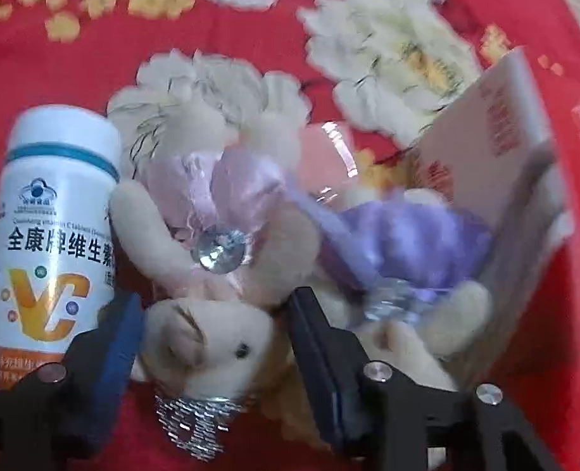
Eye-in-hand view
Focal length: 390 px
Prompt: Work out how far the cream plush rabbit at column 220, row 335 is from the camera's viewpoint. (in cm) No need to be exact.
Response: 10

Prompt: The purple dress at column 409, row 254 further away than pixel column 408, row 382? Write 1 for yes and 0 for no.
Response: 1

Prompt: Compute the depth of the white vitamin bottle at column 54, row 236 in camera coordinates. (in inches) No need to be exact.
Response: 4

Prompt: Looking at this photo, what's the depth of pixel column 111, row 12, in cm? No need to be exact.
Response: 18

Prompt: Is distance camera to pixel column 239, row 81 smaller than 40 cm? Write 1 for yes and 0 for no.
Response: 1

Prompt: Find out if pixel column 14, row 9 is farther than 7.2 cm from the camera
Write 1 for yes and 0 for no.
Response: 1

